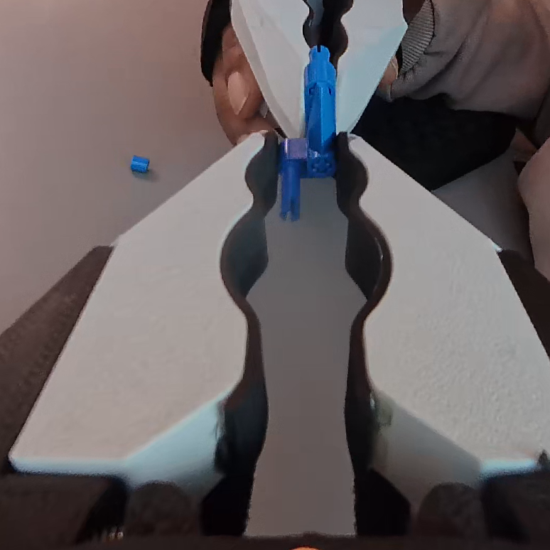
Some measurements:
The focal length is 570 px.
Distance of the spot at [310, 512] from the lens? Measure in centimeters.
19.9 centimeters
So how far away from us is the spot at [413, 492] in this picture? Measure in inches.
3.1 inches
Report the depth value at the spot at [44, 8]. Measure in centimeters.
36.7 centimeters
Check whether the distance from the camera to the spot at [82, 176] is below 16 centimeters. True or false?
false
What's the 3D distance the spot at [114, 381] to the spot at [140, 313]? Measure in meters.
0.012 meters
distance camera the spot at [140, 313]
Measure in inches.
3.4 inches
